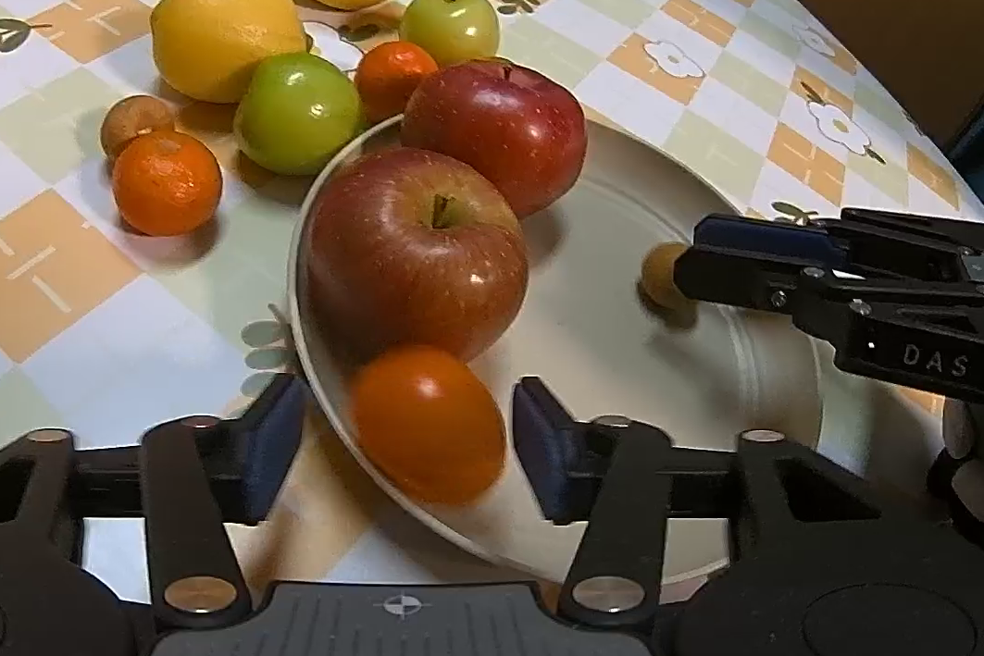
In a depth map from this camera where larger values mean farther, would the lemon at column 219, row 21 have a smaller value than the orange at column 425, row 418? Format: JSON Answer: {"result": "no"}
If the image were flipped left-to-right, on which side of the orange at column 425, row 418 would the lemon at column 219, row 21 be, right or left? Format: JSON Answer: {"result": "right"}
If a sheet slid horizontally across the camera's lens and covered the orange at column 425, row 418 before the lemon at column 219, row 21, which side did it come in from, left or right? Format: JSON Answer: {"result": "right"}
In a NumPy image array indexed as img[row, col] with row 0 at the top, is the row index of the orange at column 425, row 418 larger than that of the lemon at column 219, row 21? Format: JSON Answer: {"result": "yes"}
